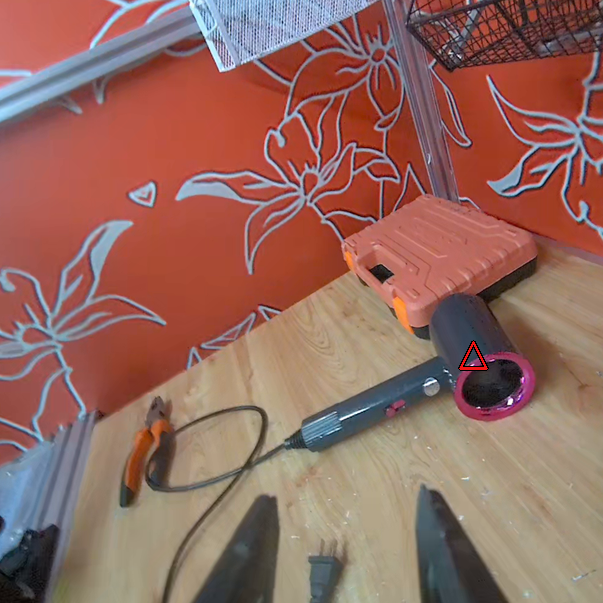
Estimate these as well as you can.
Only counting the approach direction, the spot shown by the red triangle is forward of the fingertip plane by 10 inches.
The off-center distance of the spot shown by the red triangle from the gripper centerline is 4 inches right.
